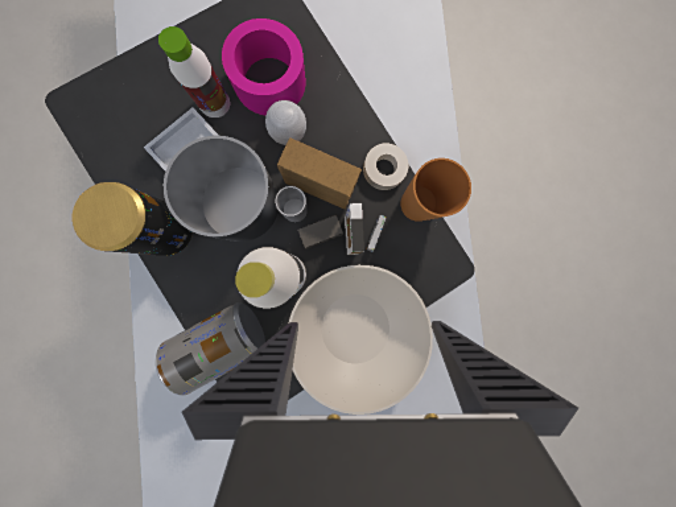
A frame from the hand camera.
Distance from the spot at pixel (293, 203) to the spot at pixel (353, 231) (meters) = 0.13
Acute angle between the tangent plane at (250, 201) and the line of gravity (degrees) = 90
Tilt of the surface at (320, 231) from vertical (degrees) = 89
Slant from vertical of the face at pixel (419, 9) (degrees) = 90
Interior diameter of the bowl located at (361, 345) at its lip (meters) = 0.18
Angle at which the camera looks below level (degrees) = 86
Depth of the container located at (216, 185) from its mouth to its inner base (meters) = 0.08
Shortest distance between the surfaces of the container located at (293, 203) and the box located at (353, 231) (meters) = 0.06
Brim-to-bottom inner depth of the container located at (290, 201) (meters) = 0.05
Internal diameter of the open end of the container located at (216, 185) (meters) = 0.11
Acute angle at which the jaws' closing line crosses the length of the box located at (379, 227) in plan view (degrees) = 68
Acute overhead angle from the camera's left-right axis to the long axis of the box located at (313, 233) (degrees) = 22
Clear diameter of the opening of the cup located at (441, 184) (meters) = 0.07
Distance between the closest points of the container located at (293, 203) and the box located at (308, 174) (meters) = 0.01
